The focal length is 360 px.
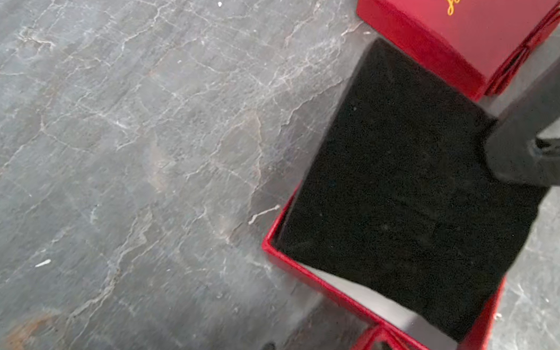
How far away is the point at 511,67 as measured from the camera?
0.557 feet

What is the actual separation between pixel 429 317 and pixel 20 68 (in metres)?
0.224

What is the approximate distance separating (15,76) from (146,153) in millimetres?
83

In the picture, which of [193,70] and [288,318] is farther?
[193,70]

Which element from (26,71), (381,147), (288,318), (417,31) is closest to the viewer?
(381,147)

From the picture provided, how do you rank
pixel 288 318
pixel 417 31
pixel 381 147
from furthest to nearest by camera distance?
pixel 417 31
pixel 288 318
pixel 381 147

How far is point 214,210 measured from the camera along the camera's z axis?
16.7 centimetres

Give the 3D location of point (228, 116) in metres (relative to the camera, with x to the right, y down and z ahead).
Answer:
(-0.025, -0.028, 0.184)

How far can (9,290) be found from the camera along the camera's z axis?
6.32 inches

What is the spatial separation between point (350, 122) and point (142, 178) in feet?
0.347

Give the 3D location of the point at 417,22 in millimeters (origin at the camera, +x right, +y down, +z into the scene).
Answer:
(72, -75, 175)

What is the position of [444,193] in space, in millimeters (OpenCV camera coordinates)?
(57, 6, 117)

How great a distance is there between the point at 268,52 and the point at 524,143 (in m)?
0.137

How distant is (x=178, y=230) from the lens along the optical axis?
0.542 ft

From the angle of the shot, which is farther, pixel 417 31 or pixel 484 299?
pixel 417 31

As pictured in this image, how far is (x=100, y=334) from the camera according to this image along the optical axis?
0.501 ft

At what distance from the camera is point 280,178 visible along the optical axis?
171 mm

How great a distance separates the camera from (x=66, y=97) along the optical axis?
0.631 ft

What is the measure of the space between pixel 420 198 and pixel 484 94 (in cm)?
10.2

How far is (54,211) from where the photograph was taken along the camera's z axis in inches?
6.74

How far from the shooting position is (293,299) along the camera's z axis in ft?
0.498

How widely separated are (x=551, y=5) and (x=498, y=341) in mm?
167
